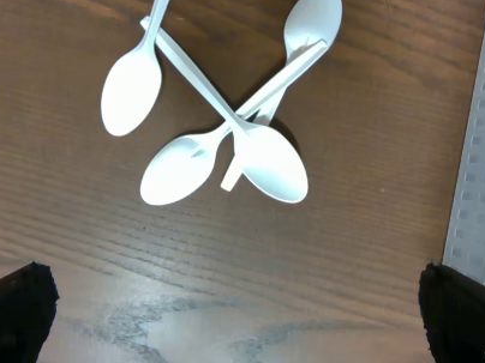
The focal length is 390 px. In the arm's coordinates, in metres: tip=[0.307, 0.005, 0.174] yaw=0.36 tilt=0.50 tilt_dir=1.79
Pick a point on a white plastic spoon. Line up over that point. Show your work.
White plastic spoon: at (178, 171)
Spot straight below the gripper: (210, 205)
Offset right in the picture ≈ -0.023 m
Offset up in the picture ≈ 0.024 m
Picture right, in the arm's axes = (cos(yaw), sin(yaw)) = (cos(0.36), sin(0.36)) = (0.936, 0.352)
Picture up, in the arm's axes = (-sin(yaw), cos(yaw)) = (-0.352, 0.936)
Move = offset right * picture right + offset up * picture up = -0.023 * (0.936, 0.352) + 0.024 * (-0.352, 0.936) = (-0.030, 0.014) m
New position = tip + move = (0.307, 0.005) + (-0.030, 0.014) = (0.277, 0.019) m
Distance to move = sqrt((-0.030)^2 + 0.014^2) = 0.033 m
Lined up already (within 0.02 m)? 0.033 >= 0.02, so no
